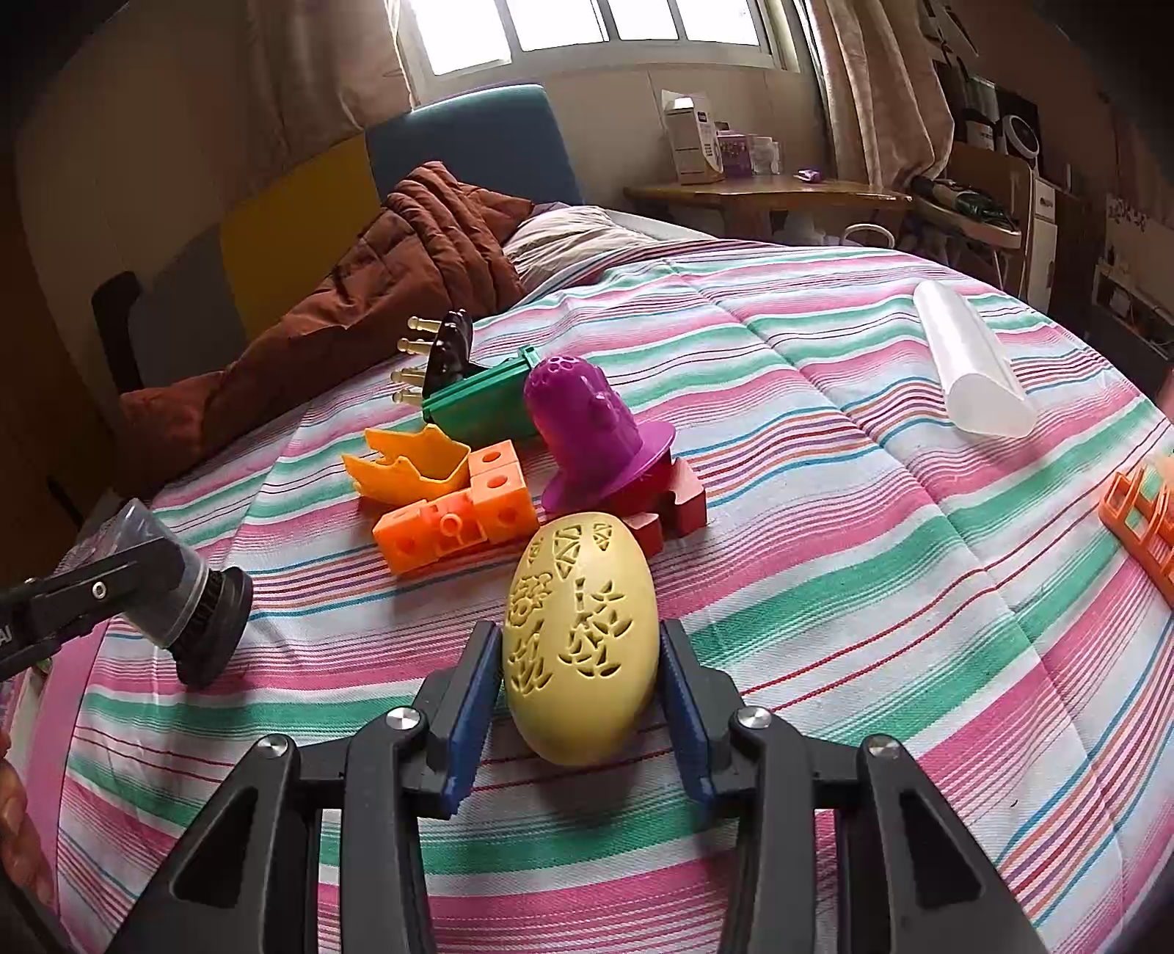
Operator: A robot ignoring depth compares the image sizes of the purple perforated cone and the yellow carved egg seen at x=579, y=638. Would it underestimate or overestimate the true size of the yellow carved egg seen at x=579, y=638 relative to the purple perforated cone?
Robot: Overestimate
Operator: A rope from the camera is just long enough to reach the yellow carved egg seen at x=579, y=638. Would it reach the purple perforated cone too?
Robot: No
